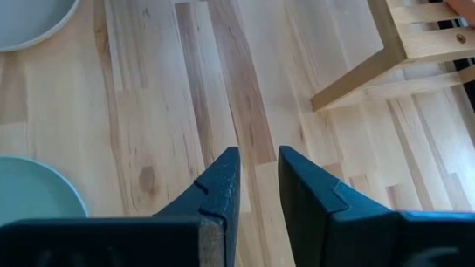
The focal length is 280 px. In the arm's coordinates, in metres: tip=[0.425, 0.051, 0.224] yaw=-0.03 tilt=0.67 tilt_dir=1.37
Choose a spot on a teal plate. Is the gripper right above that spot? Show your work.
Teal plate: pixel (6, 188)
Spot straight below the gripper: (215, 184)
Offset right in the picture ~ -0.218 m
Offset up in the picture ~ -0.008 m
Picture right, in the arm's axes = (cos(yaw), sin(yaw)) = (cos(-0.03), sin(-0.03)) = (1.000, -0.030)
Picture up, in the arm's axes = (-sin(yaw), cos(yaw)) = (0.030, 1.000)
Move = offset right * picture right + offset up * picture up = -0.218 * (1.000, -0.030) + (-0.008) * (0.030, 1.000) = (-0.218, -0.001) m
New position = tip + move = (0.425, 0.051) + (-0.218, -0.001) = (0.207, 0.050) m
Distance to move = sqrt((-0.218)**2 + (-0.001)**2) = 0.218 m
Lined up (within 0.02 m)? 0.218 >= 0.02, so no
